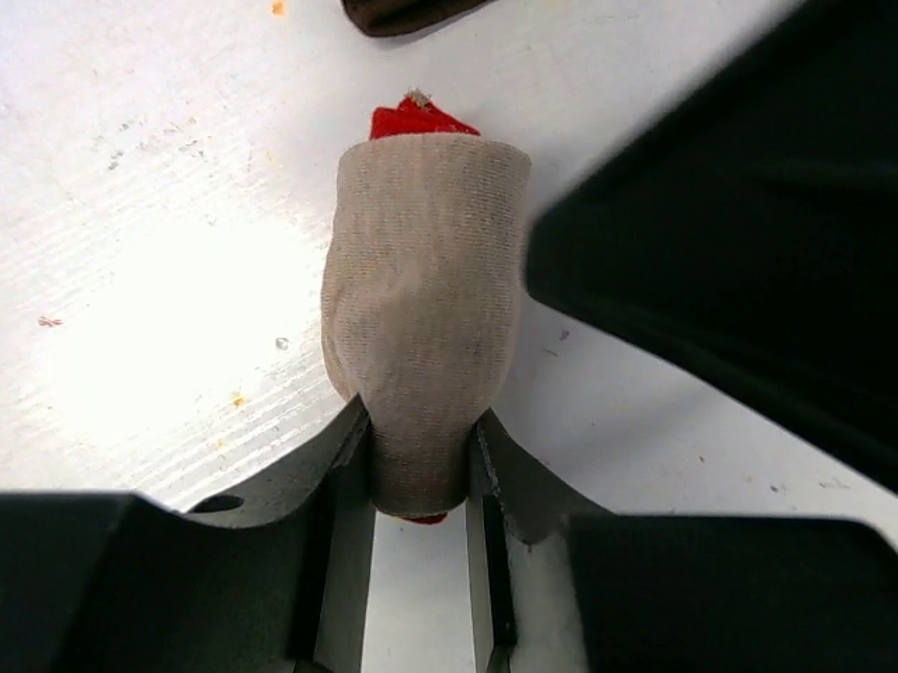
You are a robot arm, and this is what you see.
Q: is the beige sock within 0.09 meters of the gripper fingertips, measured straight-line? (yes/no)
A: yes
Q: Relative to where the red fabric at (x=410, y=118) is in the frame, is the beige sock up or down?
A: down
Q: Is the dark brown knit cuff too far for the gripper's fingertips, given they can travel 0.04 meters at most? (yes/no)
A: yes
